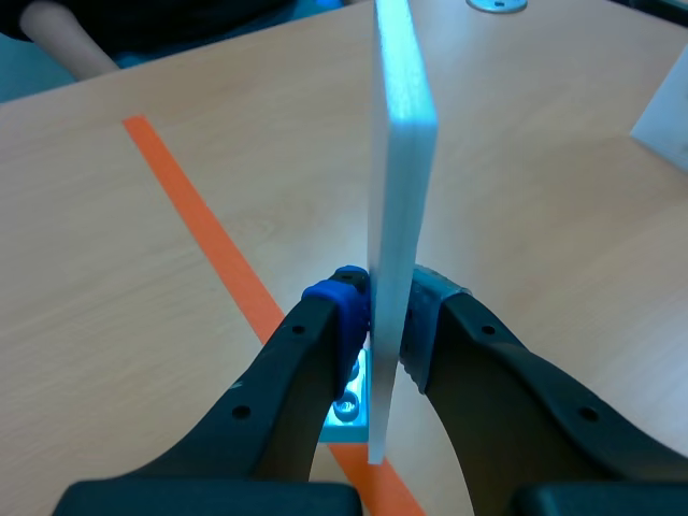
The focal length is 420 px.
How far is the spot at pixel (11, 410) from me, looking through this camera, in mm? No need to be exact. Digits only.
214
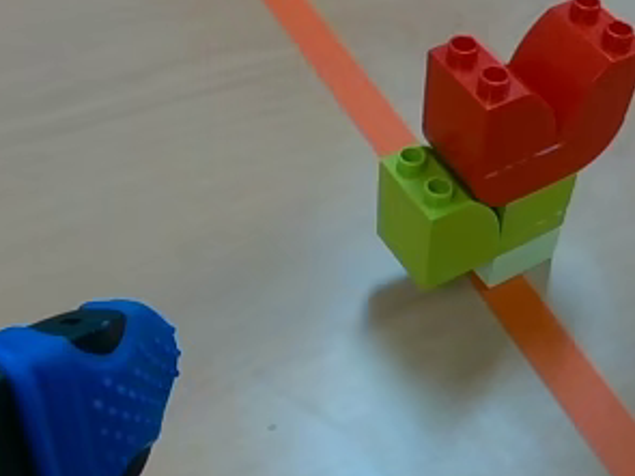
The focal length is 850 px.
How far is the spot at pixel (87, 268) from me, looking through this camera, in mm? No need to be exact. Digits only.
328
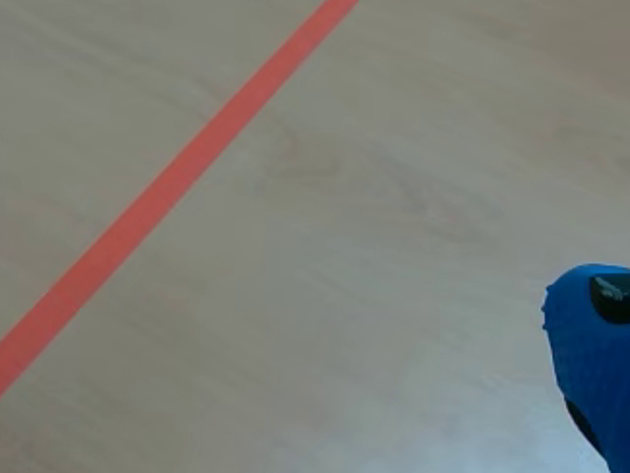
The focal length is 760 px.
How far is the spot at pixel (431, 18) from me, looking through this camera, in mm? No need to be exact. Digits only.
540
